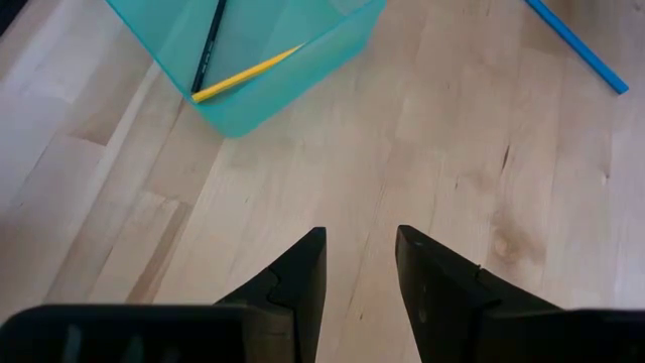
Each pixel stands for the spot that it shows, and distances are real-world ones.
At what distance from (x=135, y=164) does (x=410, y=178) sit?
0.771 ft

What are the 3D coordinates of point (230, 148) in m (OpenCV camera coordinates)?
(-0.082, -0.031, 0.283)

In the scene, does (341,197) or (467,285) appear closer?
(467,285)

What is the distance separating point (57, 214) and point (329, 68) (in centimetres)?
25.8

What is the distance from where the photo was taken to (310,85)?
0.984 ft

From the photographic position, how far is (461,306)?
0.204 feet

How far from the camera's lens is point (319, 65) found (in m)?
0.277

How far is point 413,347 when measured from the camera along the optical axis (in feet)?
0.793

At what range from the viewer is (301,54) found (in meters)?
0.242

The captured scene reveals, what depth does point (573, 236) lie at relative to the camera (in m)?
0.270

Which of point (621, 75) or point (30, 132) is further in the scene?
point (621, 75)

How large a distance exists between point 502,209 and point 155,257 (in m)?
0.286

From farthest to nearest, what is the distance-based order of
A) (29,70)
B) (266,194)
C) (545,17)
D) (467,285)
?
(545,17) > (29,70) > (266,194) > (467,285)

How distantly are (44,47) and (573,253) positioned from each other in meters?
0.508

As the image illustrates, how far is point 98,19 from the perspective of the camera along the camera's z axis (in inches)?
12.52

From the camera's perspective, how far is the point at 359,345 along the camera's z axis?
0.241 metres

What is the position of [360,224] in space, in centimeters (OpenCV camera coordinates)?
(2.8, 3.2, 26.7)

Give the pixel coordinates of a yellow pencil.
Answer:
[247,74]
